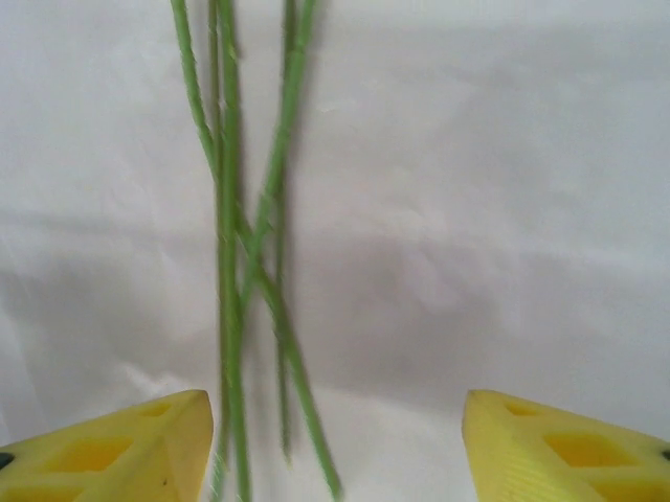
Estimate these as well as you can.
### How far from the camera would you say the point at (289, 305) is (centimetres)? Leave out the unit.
16.9

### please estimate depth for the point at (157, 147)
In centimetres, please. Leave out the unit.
17.0

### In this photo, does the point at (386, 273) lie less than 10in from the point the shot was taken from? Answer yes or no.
yes

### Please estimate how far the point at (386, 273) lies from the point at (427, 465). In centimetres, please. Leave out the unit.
8.3

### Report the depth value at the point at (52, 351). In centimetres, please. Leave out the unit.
21.5

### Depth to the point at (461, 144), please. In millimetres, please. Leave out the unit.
137

